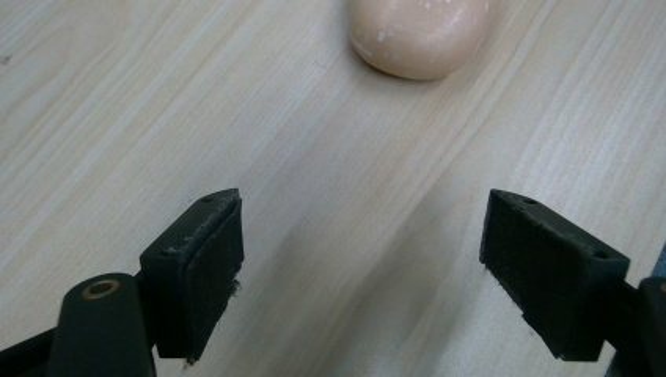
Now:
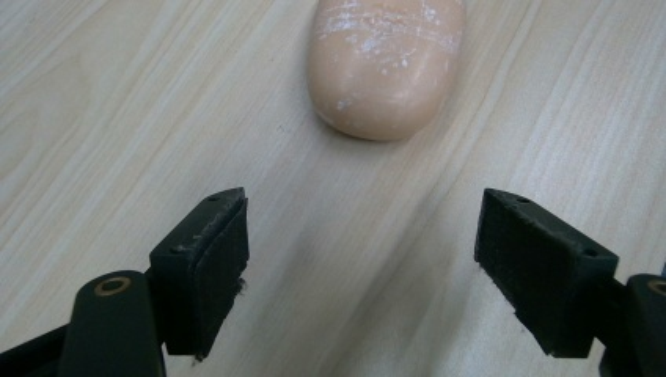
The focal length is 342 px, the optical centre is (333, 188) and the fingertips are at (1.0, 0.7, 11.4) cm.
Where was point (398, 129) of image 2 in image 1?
[434, 65]
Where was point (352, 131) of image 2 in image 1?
[389, 65]
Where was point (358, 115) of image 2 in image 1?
[398, 47]
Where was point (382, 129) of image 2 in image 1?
[419, 64]
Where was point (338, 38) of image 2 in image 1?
out of view
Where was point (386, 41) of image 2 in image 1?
out of view
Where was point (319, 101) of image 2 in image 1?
[360, 32]
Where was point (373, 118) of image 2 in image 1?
[411, 51]
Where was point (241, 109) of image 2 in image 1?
[277, 42]
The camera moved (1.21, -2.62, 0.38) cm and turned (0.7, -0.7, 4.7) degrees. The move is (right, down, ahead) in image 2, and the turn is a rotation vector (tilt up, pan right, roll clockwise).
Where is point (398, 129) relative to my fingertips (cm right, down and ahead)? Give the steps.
In image 1: (434, 65)
Lens distortion: small
With the camera's turn undone = (434, 65) rotated by (-0.7, 0.7, -4.7) degrees = (428, 61)
Parallax in y = 61 - 129 = -68 px
Pixels from centre = 61 - 188 = -127 px
Depth = (focal length × move down - pixels from centre × move ahead) / parallax = (342 × (-2.62) - (-127) × 0.38) / (-68) = (-896.04 - (-48.26)) / (-68) = -847.78 / (-68) = 12.5 cm
Right of the camera = (x - centre x) × depth / focal length = (398 - 333) × 12.5 / 342 = 2.4 cm
Down from the camera = (y - centre y) × depth / focal length = (129 - 188) × 12.5 / 342 = -2.2 cm
Offset = (right, down, depth) - fingertips = (2.4, -2.2, 12.5) - (1.0, 0.7, 11.4) = (1.4, -2.9, 1.1) cm
Is that point where the fingertips would close? no
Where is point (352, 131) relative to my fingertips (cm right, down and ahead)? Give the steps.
In image 1: (389, 65)
Lens distortion: small
With the camera's turn undone = (389, 65) rotated by (-0.7, 0.7, -4.7) degrees = (383, 65)
Parallax in y = 65 - 131 = -66 px
Pixels from centre = 65 - 188 = -123 px
Depth = (focal length × move down - pixels from centre × move ahead) / parallax = (342 × (-2.62) - (-123) × 0.38) / (-66) = (-896.04 - (-46.74)) / (-66) = -849.3 / (-66) = 12.9 cm
Right of the camera = (x - centre x) × depth / focal length = (352 - 333) × 12.9 / 342 = 0.7 cm
Down from the camera = (y - centre y) × depth / focal length = (131 - 188) × 12.9 / 342 = -2.2 cm
Offset = (right, down, depth) - fingertips = (0.7, -2.2, 12.9) - (1.0, 0.7, 11.4) = (-0.3, -2.9, 1.5) cm
Is that point where the fingertips would close? no
